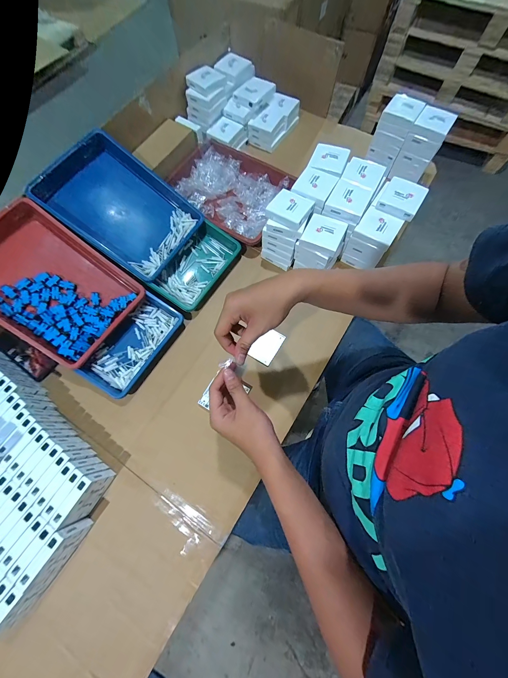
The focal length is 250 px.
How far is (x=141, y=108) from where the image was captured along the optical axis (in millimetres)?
694

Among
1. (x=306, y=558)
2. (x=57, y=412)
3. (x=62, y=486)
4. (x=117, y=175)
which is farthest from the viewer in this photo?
(x=117, y=175)

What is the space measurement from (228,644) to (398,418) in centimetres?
134.3

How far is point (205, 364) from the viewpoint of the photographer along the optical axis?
643 millimetres

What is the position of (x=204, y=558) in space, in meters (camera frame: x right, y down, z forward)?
(-0.095, 0.420, 0.479)

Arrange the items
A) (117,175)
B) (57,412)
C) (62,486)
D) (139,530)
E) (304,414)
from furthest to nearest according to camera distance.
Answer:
1. (304,414)
2. (117,175)
3. (57,412)
4. (139,530)
5. (62,486)

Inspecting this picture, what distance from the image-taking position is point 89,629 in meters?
0.454

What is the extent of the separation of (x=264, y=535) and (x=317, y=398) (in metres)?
0.740

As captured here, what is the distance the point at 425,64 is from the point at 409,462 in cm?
231.1

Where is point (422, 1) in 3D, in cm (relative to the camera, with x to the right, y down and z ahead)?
(80.2, -160.8, 118.7)

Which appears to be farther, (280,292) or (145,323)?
(145,323)

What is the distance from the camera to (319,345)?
608mm

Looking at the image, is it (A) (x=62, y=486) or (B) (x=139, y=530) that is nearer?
(A) (x=62, y=486)

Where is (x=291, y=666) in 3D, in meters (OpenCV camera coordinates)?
(0.146, 1.262, 0.961)

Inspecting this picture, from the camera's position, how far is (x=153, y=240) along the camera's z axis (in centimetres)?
64.0

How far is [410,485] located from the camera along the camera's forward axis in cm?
22.2

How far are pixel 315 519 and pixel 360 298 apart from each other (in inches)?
12.05

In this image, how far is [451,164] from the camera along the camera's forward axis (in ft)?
5.650

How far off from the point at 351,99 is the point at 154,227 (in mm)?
1885

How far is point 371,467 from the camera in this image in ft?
0.951

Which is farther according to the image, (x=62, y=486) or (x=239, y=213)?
(x=239, y=213)

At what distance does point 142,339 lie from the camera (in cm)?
60.7

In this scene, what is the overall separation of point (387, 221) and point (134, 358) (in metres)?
0.669
